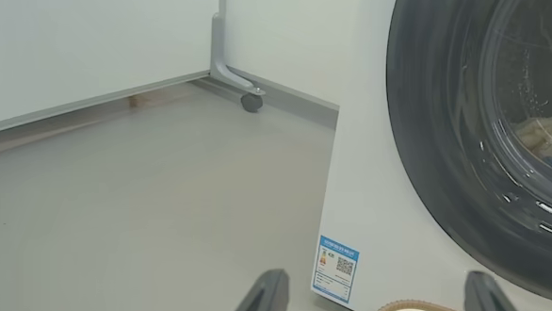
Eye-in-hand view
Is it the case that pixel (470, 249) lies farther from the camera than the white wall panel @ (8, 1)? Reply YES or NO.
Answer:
NO.
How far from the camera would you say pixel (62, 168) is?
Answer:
106.6cm.
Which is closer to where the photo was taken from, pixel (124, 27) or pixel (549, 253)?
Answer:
Pixel (549, 253).
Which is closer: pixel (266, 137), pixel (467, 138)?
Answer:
Pixel (467, 138).
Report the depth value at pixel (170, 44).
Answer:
134.4cm.
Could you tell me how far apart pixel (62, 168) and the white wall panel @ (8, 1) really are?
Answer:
32.8cm.
